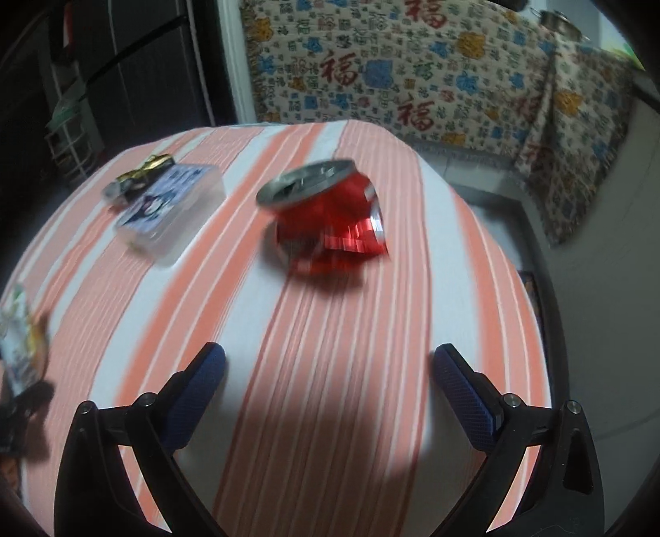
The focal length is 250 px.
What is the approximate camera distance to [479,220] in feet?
0.53

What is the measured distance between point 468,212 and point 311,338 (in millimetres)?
145

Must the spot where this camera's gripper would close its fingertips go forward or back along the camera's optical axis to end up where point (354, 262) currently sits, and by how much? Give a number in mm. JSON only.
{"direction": "back", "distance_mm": 24}

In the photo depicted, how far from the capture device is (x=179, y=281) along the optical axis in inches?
5.40

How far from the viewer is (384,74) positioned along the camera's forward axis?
1.782 ft

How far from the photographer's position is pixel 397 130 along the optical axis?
0.69 metres

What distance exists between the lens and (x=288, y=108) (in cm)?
70.1

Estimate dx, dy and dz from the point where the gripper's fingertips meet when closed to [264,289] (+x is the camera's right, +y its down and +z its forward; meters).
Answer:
(-0.034, -0.027, 0.002)

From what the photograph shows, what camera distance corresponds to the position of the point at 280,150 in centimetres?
22.9

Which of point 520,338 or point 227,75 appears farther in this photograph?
point 227,75

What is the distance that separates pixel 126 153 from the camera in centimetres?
30.4

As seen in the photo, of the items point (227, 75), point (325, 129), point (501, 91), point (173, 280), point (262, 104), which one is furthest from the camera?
point (262, 104)

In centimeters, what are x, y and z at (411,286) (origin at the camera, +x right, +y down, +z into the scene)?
(4.5, 0.8, 12.8)

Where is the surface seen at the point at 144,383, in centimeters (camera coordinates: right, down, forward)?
(-9.6, 5.8, 9.8)

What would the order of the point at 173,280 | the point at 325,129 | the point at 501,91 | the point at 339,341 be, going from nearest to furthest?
the point at 339,341 → the point at 173,280 → the point at 325,129 → the point at 501,91

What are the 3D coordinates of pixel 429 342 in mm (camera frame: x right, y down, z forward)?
(49, 33, 109)

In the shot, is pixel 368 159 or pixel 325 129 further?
pixel 325 129

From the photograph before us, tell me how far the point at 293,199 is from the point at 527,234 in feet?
3.20

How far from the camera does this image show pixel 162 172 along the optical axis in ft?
0.68

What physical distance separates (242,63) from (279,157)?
2.248 feet

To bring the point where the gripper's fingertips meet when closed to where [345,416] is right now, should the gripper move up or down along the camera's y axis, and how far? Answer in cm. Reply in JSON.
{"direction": "down", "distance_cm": 2.3}

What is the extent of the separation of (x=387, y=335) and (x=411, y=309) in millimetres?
19

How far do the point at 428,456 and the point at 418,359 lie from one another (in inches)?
1.79

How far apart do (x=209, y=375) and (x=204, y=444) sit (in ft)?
0.11

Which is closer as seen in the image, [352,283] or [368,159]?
[352,283]

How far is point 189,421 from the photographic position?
0.07m

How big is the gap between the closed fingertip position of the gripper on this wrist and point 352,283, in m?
0.03
